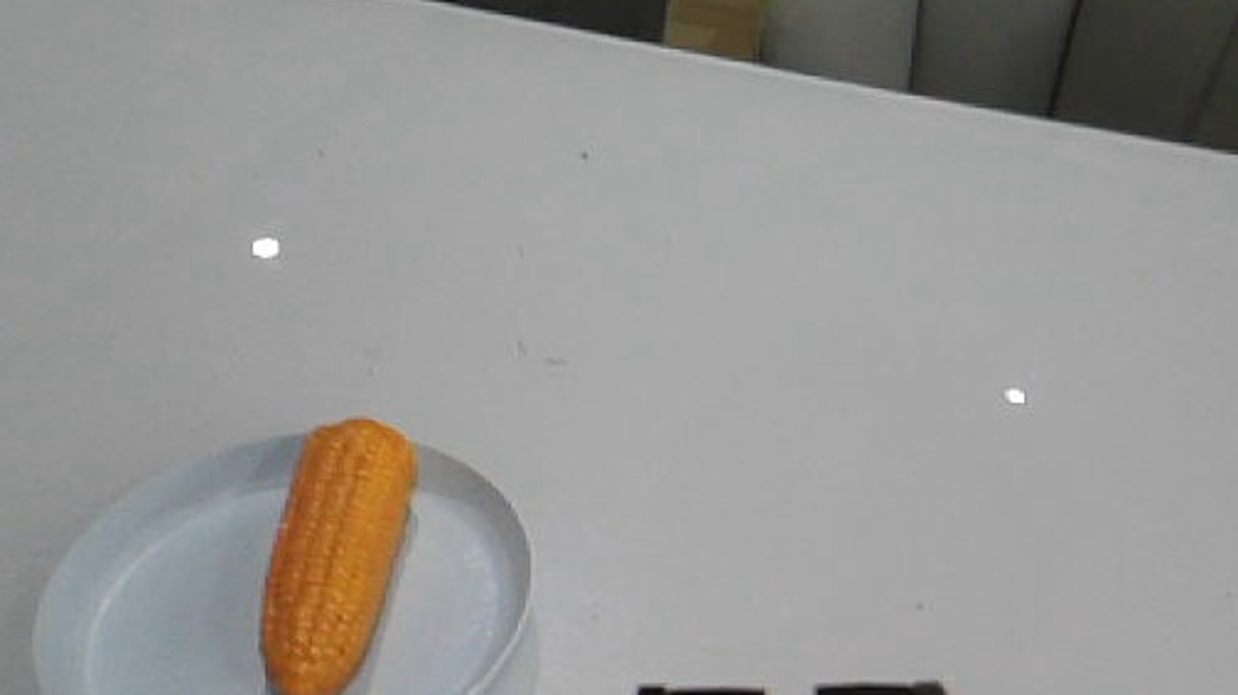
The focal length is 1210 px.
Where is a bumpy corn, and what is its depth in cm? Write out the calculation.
Pixel: (345, 516)
Endpoints: (275, 548), (388, 579)
Apparent span = sqrt((388 - 275)^2 + (579 - 548)^2) = 117 px
True span ≈ 4.4 cm
Distance from the camera = focal length * true span / apparent span = 1210 * 4.4 / 117 = 45.5 cm
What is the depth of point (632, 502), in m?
0.563
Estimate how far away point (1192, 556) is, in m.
0.567
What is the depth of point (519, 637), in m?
0.498
